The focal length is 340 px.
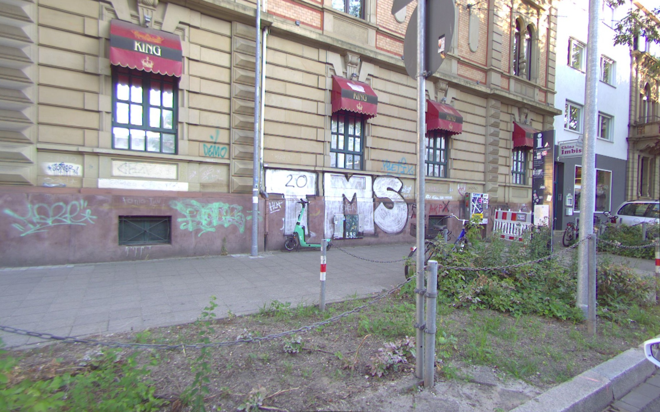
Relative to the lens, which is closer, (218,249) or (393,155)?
(218,249)

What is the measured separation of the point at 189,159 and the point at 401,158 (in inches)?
236

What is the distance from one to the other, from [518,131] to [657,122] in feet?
41.0

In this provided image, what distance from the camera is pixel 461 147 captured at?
1171 cm

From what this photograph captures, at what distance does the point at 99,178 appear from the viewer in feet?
20.3

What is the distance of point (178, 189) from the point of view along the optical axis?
6.88 m

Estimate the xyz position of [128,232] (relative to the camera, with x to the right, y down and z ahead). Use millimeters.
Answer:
(-3945, 455, 6539)

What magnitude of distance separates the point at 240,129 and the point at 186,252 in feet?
9.02

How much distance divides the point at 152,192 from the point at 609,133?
72.4ft

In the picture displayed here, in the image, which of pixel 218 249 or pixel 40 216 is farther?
pixel 218 249

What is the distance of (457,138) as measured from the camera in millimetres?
11646

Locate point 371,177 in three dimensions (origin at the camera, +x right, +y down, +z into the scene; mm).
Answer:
(1132, -861, 9757)

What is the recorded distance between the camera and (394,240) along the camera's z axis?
10.0 metres

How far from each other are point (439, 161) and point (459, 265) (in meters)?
6.98

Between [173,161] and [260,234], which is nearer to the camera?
[173,161]

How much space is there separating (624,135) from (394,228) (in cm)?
1766

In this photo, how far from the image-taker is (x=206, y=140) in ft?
23.7

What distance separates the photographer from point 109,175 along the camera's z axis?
6.27 metres

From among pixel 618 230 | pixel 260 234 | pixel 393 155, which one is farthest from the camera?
pixel 618 230

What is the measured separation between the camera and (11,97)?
5.49 m

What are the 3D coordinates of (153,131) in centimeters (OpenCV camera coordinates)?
(-359, -149, 678)

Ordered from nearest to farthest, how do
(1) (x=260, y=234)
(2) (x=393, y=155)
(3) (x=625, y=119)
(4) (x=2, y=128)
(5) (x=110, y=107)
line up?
(4) (x=2, y=128)
(5) (x=110, y=107)
(1) (x=260, y=234)
(2) (x=393, y=155)
(3) (x=625, y=119)

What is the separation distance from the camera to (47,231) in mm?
5723
